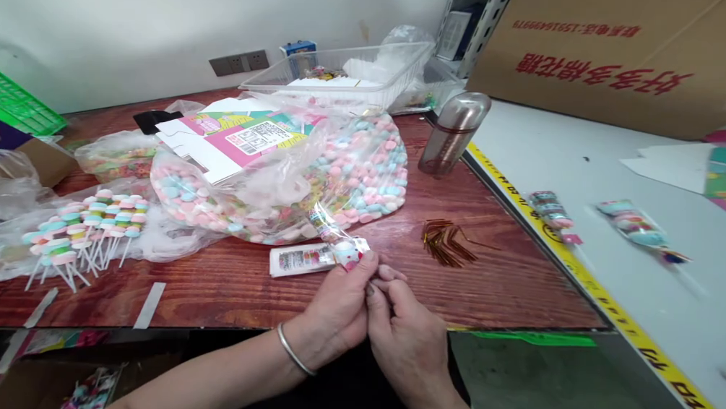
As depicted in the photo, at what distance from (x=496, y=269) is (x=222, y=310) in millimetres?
418

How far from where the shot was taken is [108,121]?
2.241 ft

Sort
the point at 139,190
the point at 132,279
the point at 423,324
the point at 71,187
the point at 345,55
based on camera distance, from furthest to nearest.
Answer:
the point at 345,55
the point at 71,187
the point at 139,190
the point at 132,279
the point at 423,324

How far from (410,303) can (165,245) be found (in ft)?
1.356

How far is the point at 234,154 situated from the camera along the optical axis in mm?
369

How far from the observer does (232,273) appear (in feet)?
1.204

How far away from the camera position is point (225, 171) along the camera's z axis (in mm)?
345

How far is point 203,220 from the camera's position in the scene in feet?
1.156

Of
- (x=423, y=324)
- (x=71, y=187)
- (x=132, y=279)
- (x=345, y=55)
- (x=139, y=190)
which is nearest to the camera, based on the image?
(x=423, y=324)

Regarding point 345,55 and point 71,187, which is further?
point 345,55

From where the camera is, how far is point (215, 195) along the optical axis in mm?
321

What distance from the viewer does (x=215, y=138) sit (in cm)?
37.5

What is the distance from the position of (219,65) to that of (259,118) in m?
0.746

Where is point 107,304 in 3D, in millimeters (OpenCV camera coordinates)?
(-433, 238, 309)

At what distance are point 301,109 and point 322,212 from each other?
0.973 feet

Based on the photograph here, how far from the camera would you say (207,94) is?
2.759 ft

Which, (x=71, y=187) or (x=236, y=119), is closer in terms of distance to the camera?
(x=236, y=119)

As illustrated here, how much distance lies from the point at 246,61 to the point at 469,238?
3.738 feet

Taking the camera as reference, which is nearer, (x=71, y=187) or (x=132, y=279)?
(x=132, y=279)

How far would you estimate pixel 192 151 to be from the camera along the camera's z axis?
13.58 inches

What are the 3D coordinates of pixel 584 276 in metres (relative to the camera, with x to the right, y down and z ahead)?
(0.280, 0.123, 0.426)

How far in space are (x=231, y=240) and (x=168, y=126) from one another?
0.343 metres

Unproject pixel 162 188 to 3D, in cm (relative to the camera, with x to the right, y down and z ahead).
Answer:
(-37.3, -3.6, 34.1)
